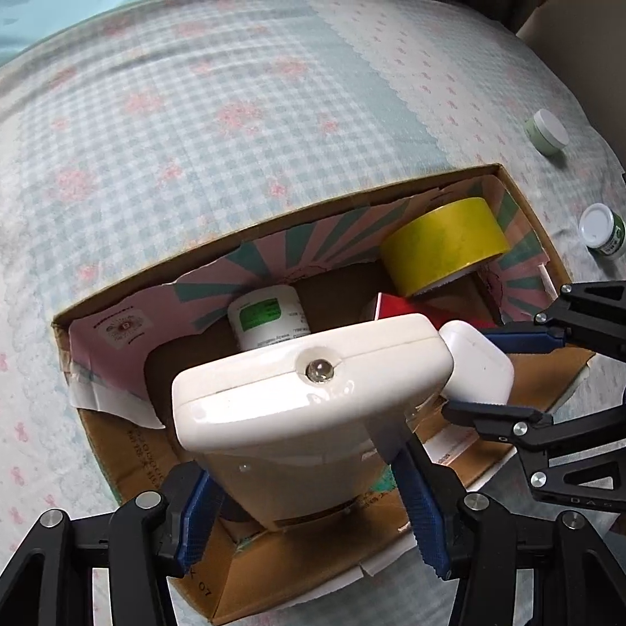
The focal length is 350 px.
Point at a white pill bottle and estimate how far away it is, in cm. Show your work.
Position in the image: (264, 317)
Edges: (231, 326), (302, 306)
Span in the image = √((302 − 231)² + (326 − 306)²) = 74 px
Real span ≈ 4.8 cm
Distance from the camera = focal length × real span ÷ span in the image = 350 × 4.8 ÷ 74 = 22.7 cm
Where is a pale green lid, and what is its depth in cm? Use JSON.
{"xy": [547, 131], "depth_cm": 35.2}
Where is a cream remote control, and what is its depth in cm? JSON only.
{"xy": [309, 396], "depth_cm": 6.9}
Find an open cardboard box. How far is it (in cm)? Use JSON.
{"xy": [258, 588], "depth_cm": 14.5}
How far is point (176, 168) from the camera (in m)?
0.257
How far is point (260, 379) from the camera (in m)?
0.071
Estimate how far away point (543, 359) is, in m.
0.232
